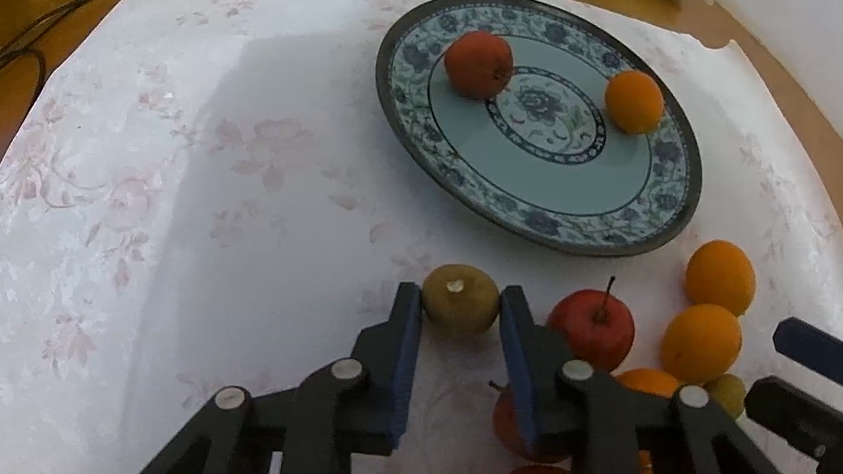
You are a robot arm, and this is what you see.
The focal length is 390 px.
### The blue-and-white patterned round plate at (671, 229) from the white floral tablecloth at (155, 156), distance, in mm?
229 mm

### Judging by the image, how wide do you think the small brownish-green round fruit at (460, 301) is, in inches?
0.9 in

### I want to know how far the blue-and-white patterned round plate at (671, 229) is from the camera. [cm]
15.2 cm

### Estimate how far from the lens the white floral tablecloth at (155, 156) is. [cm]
13.2 cm

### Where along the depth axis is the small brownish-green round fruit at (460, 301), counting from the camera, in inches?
4.4 in

